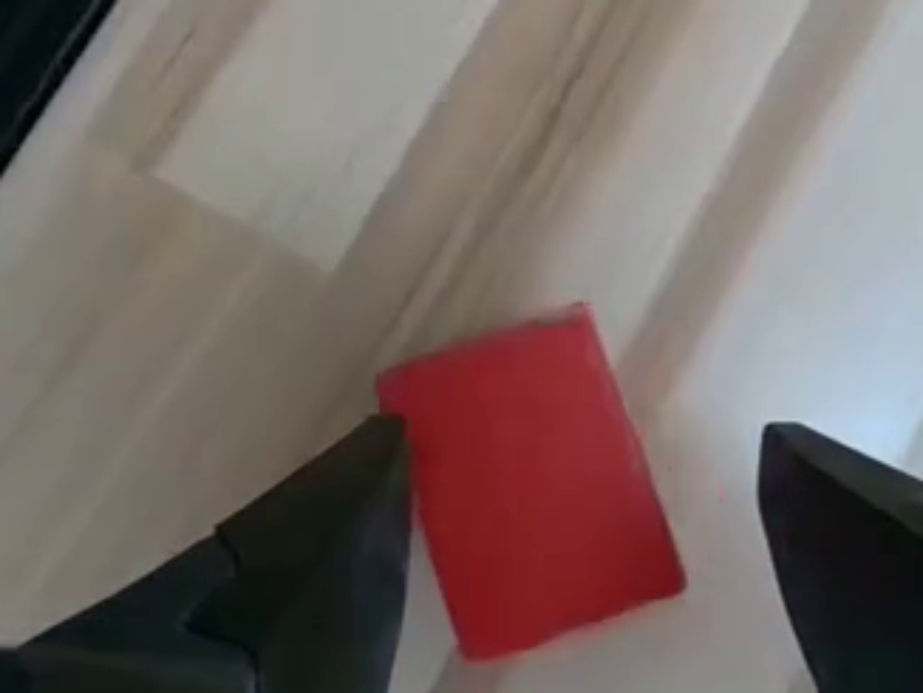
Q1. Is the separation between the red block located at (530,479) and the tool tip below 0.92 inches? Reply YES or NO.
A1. YES

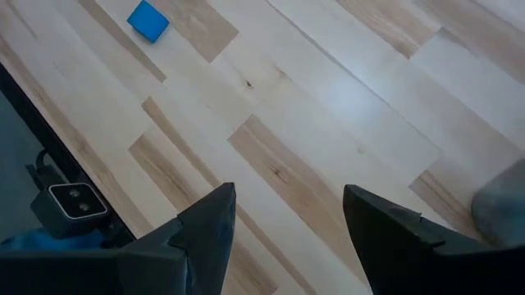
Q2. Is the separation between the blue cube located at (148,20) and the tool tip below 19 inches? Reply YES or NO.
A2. YES

